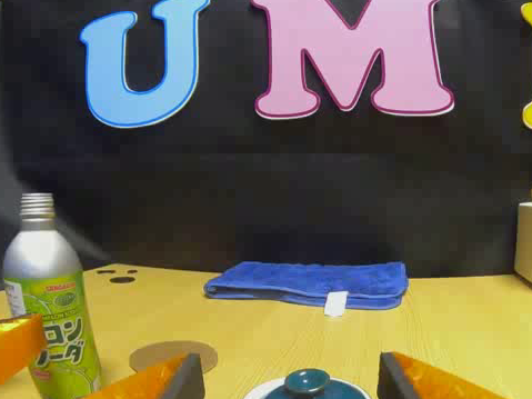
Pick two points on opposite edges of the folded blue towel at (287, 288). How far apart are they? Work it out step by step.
Real size ≈ 37.6 cm
Endpoints: (204, 288), (408, 288)
Apparent size = 408 - 204 = 204 px
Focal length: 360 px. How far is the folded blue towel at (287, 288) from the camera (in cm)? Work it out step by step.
Depth = focal length · real size / apparent size = 360 · 37.6 / 204 = 66.4 cm
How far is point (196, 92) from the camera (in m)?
0.695
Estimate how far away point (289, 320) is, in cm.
51.0
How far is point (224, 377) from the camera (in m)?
0.321
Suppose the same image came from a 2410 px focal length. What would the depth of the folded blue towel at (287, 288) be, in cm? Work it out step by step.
Depth = focal length · real size / apparent size = 2410 · 37.6 / 204 = 444.2 cm
